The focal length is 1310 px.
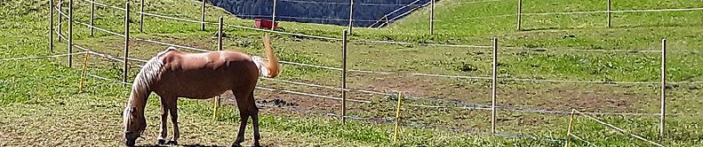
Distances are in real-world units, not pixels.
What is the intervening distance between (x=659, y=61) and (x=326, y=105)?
8.68 metres

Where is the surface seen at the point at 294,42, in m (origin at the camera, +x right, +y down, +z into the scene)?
(-1.42, -0.76, 32.56)

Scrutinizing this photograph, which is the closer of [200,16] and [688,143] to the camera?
[688,143]

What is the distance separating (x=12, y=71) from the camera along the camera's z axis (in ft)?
86.2

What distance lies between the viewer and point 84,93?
24.0 metres

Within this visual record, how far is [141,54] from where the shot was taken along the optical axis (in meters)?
29.1

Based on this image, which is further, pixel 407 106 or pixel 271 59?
pixel 407 106

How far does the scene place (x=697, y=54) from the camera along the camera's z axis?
30.2 meters

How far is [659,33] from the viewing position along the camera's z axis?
112ft

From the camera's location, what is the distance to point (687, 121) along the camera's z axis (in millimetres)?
23389

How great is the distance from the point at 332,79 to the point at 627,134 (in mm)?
7036

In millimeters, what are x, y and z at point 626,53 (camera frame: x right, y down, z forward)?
(6214, -446, 30942)

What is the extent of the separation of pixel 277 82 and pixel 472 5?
16.5 metres

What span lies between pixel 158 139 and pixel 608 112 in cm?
868

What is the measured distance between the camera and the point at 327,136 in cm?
2158

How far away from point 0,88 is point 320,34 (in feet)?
41.9

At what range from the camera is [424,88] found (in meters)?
26.4

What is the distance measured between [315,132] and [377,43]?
1034cm

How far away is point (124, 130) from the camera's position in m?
19.9

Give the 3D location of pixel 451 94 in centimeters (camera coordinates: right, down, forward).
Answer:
(190, 41, 2577)

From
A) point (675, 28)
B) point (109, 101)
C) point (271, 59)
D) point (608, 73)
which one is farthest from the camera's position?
point (675, 28)

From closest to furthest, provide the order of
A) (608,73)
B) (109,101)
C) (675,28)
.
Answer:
(109,101) < (608,73) < (675,28)
